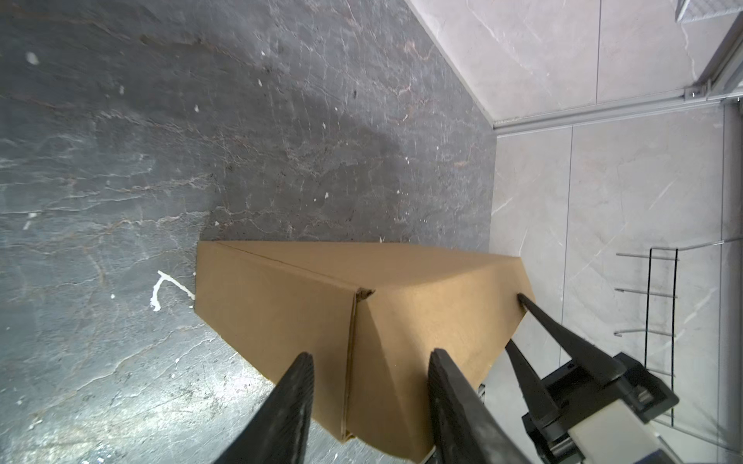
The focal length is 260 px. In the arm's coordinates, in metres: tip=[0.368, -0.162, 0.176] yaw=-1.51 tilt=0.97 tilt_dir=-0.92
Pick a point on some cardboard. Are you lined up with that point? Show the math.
Cardboard: pixel (365, 305)
Where the gripper would land if it went straight down: (371, 368)
Offset right in the picture ≈ -0.008 m
Offset up in the picture ≈ 0.024 m
Picture right, in the arm's axes = (cos(yaw), sin(yaw)) = (cos(-1.51), sin(-1.51)) = (0.061, -0.998)
Picture up, in the arm's axes = (-sin(yaw), cos(yaw)) = (0.998, 0.061)
Move = offset right × picture right + offset up × picture up = -0.008 × (0.061, -0.998) + 0.024 × (0.998, 0.061) = (0.023, 0.009) m
Target = tip + move = (0.368, -0.162) + (0.023, 0.009) = (0.391, -0.153) m
Distance to move = √(0.023² + 0.009²) = 0.025 m
Lined up (within 0.02 m)? 0.025 ≥ 0.02, so no
